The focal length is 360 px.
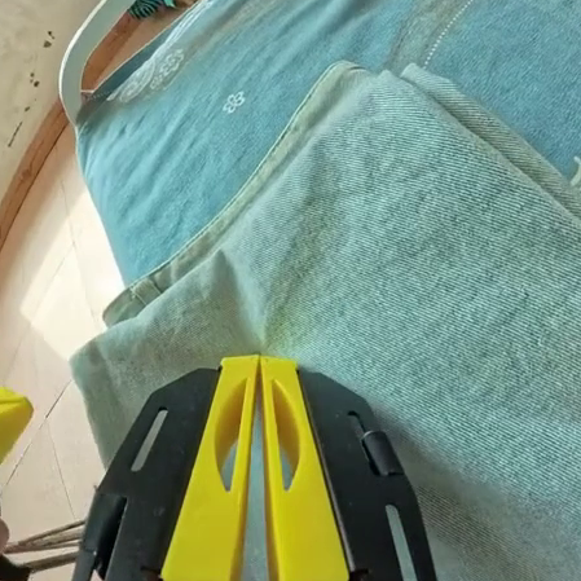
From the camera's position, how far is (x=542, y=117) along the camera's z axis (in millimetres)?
190

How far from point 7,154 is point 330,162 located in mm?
3023

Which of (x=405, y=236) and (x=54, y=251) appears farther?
(x=54, y=251)

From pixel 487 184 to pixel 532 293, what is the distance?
0.162 ft

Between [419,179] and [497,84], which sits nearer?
[419,179]

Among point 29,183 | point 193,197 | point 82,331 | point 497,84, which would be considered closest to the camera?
point 497,84

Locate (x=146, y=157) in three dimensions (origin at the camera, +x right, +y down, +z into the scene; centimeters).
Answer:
(-14.9, -14.9, 36.8)

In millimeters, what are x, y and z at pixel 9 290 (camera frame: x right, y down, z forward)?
(-2011, -101, 2171)

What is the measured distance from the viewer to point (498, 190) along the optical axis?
5.55 inches

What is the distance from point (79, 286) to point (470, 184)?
1776mm

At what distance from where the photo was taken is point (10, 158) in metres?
2.189

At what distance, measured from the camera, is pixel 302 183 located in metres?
0.192

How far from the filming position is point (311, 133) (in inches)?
8.59

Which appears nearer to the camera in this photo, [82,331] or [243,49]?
[243,49]

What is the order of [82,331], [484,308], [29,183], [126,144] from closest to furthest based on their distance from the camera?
[484,308], [126,144], [82,331], [29,183]

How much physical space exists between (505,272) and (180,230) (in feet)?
0.833

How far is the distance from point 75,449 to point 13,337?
1151 millimetres

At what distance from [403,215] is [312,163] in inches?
2.35

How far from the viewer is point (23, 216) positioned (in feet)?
7.595

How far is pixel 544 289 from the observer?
125 millimetres

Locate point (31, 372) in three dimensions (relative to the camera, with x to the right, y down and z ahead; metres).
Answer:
(-1.457, 0.395, 1.691)

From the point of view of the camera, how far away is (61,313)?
160.9cm

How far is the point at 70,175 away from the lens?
1970 millimetres
